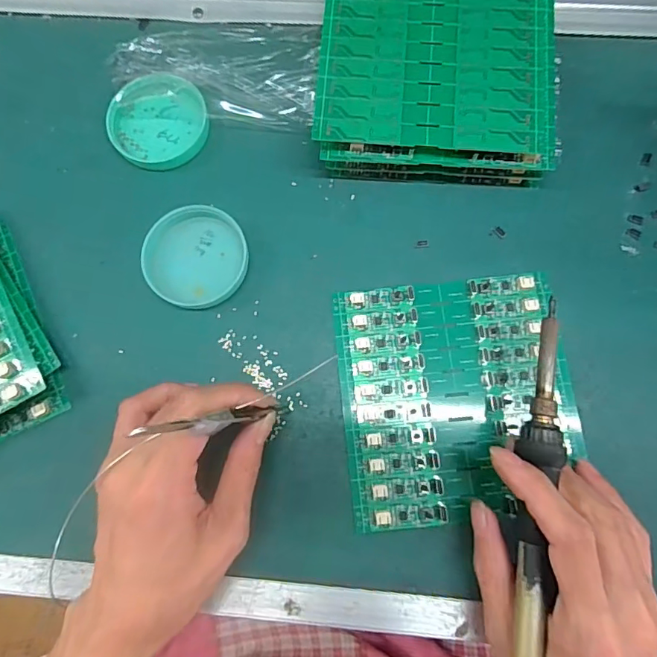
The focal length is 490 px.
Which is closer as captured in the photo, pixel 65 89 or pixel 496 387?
pixel 496 387

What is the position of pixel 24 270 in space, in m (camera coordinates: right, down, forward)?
(-0.200, -0.039, 0.313)

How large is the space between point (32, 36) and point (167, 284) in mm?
230

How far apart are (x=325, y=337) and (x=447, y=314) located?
0.076m

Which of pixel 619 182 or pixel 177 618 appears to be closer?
pixel 177 618

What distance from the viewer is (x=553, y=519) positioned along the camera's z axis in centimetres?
21.7

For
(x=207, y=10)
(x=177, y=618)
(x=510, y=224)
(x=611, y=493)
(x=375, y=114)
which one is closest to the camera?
(x=177, y=618)

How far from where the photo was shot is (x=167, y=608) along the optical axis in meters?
0.224

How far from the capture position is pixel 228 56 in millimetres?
341

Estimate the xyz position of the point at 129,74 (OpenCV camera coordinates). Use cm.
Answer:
(-13.7, -17.5, 32.4)

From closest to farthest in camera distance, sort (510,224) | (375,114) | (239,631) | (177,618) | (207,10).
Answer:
(177,618)
(375,114)
(510,224)
(207,10)
(239,631)

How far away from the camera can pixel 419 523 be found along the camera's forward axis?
0.278m

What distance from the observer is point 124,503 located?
0.216 metres

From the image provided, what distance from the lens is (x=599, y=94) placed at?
33.4 centimetres

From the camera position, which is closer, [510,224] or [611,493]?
[611,493]

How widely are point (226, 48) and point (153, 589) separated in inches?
13.49

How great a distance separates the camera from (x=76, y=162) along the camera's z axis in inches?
12.83

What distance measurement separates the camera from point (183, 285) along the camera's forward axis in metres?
0.304

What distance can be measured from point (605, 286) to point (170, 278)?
0.892 ft

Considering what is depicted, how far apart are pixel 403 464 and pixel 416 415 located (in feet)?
0.095

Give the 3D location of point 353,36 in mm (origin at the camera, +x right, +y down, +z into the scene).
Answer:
(15, -182, 294)

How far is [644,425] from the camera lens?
28.8 cm

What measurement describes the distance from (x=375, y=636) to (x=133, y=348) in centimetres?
28.8
